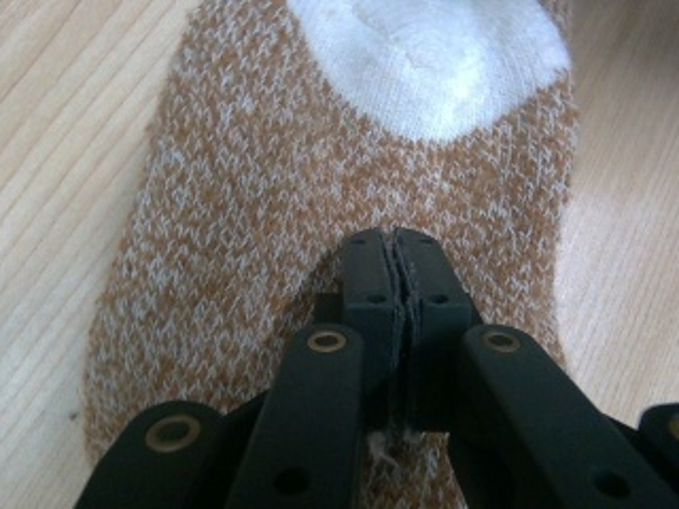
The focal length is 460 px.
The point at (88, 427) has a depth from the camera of 11.3 cm.
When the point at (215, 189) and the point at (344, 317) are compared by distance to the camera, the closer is the point at (344, 317).
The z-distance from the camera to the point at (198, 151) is 12.5 cm.
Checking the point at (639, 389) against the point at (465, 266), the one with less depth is the point at (465, 266).
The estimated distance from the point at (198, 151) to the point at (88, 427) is 7.5 cm.
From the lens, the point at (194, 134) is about 12.6 cm away.
